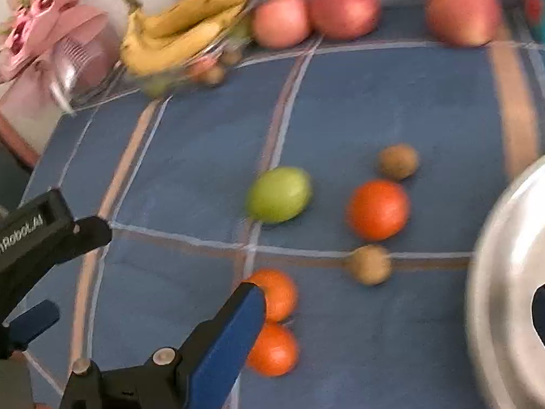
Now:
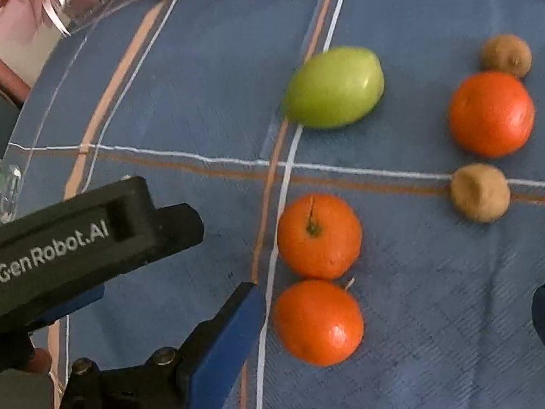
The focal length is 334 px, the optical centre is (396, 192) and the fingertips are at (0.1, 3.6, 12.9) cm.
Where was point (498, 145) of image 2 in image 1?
[378, 232]
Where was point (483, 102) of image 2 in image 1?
[366, 204]
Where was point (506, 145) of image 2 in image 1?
[384, 232]
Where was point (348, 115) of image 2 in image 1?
[287, 214]
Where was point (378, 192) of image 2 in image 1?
[308, 265]
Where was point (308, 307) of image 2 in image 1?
[261, 336]
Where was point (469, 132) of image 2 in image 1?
[359, 224]
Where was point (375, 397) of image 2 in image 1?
[307, 400]
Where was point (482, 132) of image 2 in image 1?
[366, 225]
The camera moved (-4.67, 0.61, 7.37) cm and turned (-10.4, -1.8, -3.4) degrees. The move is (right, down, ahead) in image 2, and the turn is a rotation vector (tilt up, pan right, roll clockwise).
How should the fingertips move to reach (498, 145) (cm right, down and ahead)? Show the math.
In image 1: (378, 232)
Lens distortion: small
Without the rotation = (378, 232) rotated by (10.4, 1.8, 3.4) degrees = (388, 170)
Disparity in x = 388 - 498 = -110 px
Pixels from centre = 388 - 396 = -8 px
Depth = (focal length * move right - pixels from centre * move ahead) / disparity = (334 * (-4.67) - (-8) * 7.37) / (-110) = (-1559.78 - (-58.96)) / (-110) = -1500.82 / (-110) = 13.6 cm
Right of the camera ≈ 4.3 cm
Down from the camera ≈ -2.0 cm
From the fingertips = (right, down, depth) - fingertips = (4.3, -2.0, 13.6) - (0.1, 3.6, 12.9) = (4.2, -5.6, 0.7) cm
Would the fingertips close on that exact spot? no
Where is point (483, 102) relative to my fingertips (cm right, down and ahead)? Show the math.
In image 1: (366, 204)
Lens distortion: small
Without the rotation = (366, 204) rotated by (10.4, 1.8, 3.4) degrees = (377, 142)
Disparity in x = 377 - 483 = -106 px
Pixels from centre = 377 - 396 = -19 px
Depth = (focal length * move right - pixels from centre * move ahead) / disparity = (334 * (-4.67) - (-19) * 7.37) / (-106) = (-1559.78 - (-140.03)) / (-106) = -1419.75 / (-106) = 13.4 cm
Right of the camera ≈ 3.7 cm
Down from the camera ≈ -3.8 cm
From the fingertips = (right, down, depth) - fingertips = (3.7, -3.8, 13.4) - (0.1, 3.6, 12.9) = (3.6, -7.4, 0.5) cm
Would the fingertips close on that exact spot? no
